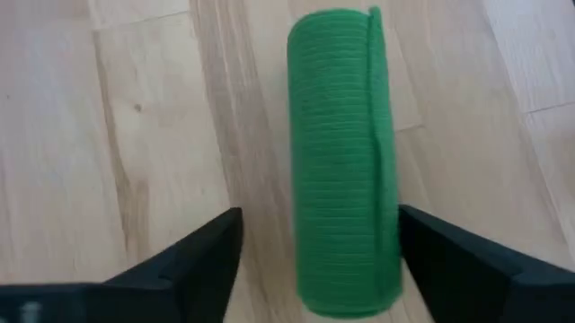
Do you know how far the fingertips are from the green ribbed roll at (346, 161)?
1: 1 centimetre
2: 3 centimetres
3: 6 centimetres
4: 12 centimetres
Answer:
2
